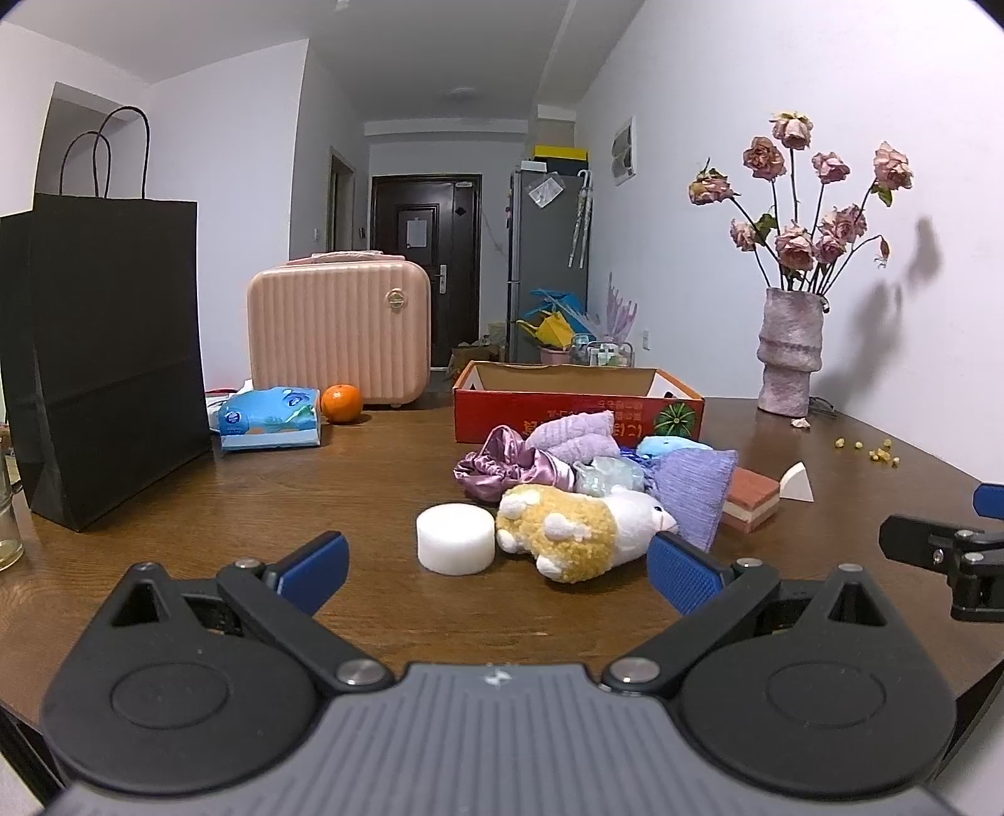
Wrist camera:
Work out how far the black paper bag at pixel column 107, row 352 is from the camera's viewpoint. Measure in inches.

about 14.1 inches

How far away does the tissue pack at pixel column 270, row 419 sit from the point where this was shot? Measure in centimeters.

about 54.7 centimeters

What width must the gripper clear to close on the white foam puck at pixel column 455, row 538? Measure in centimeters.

about 5.9 centimeters

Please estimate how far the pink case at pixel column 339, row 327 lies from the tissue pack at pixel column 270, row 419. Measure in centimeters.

about 22.2 centimeters

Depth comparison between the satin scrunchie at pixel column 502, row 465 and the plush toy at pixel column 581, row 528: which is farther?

the satin scrunchie

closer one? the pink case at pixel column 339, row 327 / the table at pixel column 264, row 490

the table

